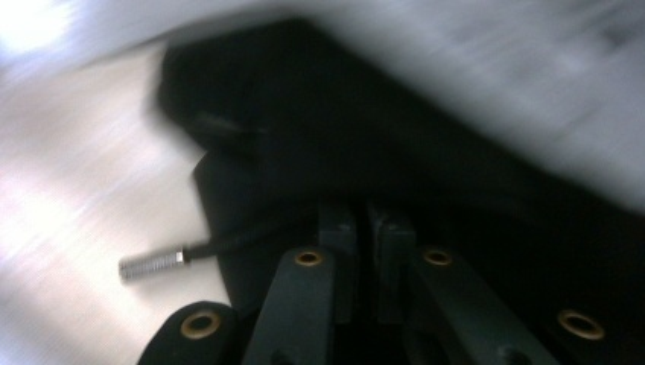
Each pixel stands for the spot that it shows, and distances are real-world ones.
The segment joining the spot at pixel 189,28 and the spot at pixel 423,277 has a length of 12.1 cm.
Of the spot at pixel 189,28 and the spot at pixel 186,265, the one sitting further away is the spot at pixel 189,28.
Of the spot at pixel 423,277 and the spot at pixel 207,79, the one nearer the lens is the spot at pixel 423,277.
From the viewpoint of this photo, the spot at pixel 203,41 is 12.2 cm away.
From the spot at pixel 203,41 to the spot at pixel 40,168 it is 7.2 cm.
The picture puts the spot at pixel 400,152 at a depth of 11.1 cm.
distance from the spot at pixel 186,265 to the spot at pixel 400,152 is roughly 7.4 cm
Measured from the camera, the spot at pixel 40,168 is 11.3 cm away.
